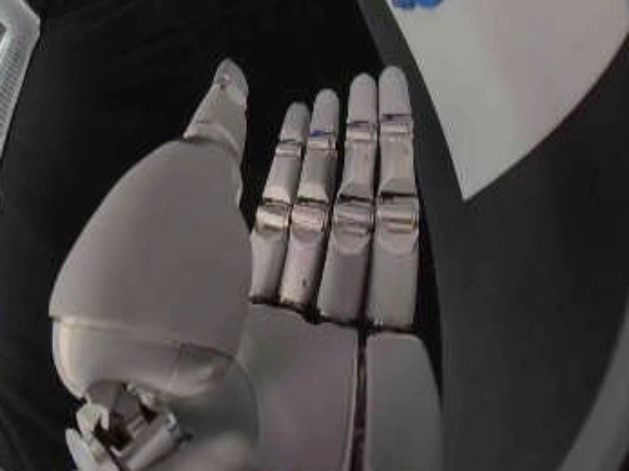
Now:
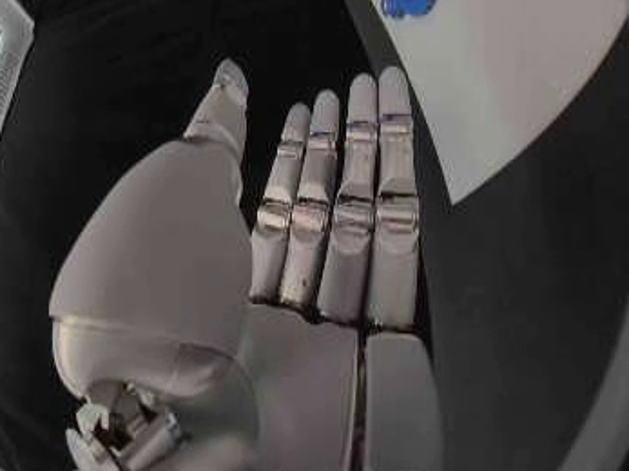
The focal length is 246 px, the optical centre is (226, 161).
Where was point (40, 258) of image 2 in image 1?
[48, 254]
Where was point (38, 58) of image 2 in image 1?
[45, 55]
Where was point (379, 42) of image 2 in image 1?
[389, 34]
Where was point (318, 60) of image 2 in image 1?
[325, 54]
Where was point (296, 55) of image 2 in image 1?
[303, 48]
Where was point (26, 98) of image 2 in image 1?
[32, 95]
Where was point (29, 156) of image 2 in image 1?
[36, 153]
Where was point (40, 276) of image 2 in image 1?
[48, 272]
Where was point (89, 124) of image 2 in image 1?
[96, 120]
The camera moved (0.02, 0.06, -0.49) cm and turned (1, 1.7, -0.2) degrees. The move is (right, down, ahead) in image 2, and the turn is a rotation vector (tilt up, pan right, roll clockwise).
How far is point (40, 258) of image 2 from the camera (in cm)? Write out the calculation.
Same point in image 1: (48, 254)
Lens distortion: too large to triangulate
Depth by eye ≈ 80.9 cm
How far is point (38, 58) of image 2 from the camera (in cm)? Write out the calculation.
Same point in image 1: (45, 55)
Lens distortion: too large to triangulate
Depth by eye ≈ 131.3 cm
